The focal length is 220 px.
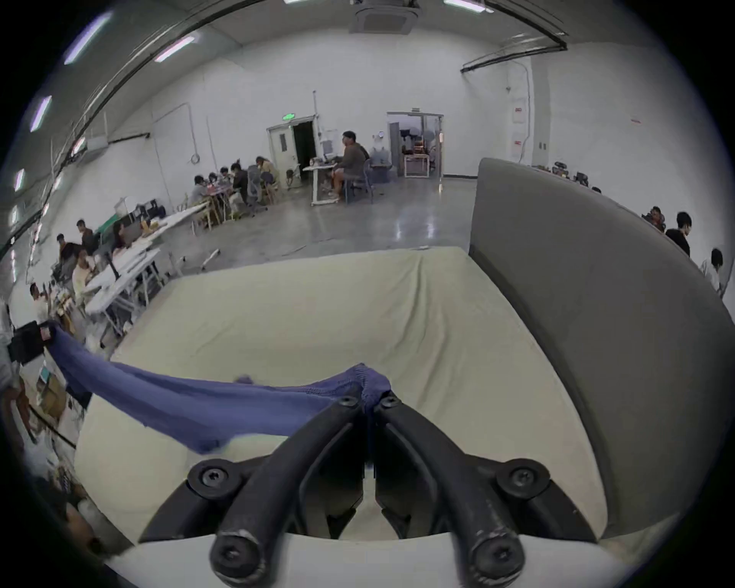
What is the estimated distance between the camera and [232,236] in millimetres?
3128

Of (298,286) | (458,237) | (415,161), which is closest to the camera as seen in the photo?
(298,286)

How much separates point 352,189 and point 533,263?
4.175 metres

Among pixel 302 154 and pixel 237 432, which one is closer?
pixel 237 432

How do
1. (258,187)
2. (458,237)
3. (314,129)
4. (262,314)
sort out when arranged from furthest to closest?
(314,129) > (258,187) > (458,237) > (262,314)

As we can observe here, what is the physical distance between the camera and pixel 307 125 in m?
4.854

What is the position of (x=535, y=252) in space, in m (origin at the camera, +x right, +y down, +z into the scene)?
(0.564, -0.139, 0.581)

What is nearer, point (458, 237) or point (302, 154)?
point (458, 237)

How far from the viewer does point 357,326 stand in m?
0.722

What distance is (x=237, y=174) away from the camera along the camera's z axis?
3.330m

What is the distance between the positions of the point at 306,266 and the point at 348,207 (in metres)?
2.933

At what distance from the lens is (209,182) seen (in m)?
4.315

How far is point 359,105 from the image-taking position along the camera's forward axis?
4542 mm

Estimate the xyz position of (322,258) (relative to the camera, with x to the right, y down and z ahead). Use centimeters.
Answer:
(-23.8, -19.1, 112.4)

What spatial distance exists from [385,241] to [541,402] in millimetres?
2238

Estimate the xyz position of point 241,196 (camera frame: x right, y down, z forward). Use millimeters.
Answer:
(-2528, -1957, 3630)

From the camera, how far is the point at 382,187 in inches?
193.74

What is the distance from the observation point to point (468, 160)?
5.643m

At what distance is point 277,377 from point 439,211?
136.60 inches

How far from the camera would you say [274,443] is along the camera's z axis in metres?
0.405

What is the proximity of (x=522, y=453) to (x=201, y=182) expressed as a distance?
18.591 ft

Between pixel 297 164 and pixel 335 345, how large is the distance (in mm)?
6585

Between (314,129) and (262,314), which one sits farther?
(314,129)
